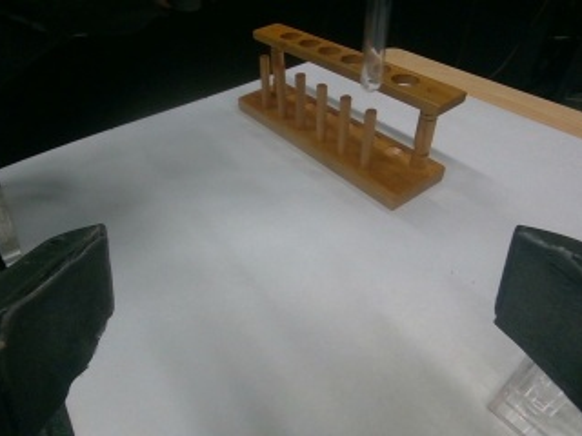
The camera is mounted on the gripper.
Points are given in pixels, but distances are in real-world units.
The direct distance between pixel 104,99 and pixel 246,277 works out to 73.0 cm.
The direct distance between pixel 188,144 and pixel 359,135 works out to 18.2 cm.
The direct distance between pixel 439,91 and pixel 541,395 works out to 21.6 cm.
The distance between the lens and pixel 541,395 is 22.1 cm.
The scene depth at pixel 359,135 is 40.2 cm.
The distance from the camera to pixel 439,91 is 31.4 cm.
The camera sees pixel 188,144 at a depth of 42.5 cm.
